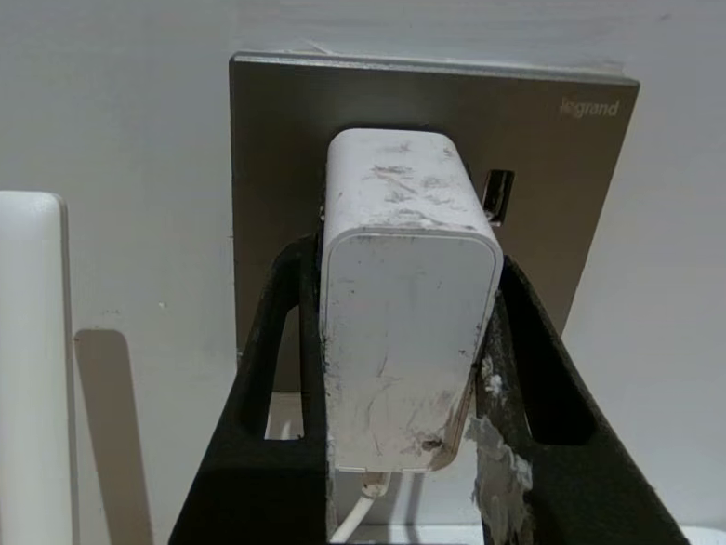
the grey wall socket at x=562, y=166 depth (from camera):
14.9 centimetres
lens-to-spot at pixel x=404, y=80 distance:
13.7 centimetres
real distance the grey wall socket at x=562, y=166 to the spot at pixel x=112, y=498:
17.7 centimetres
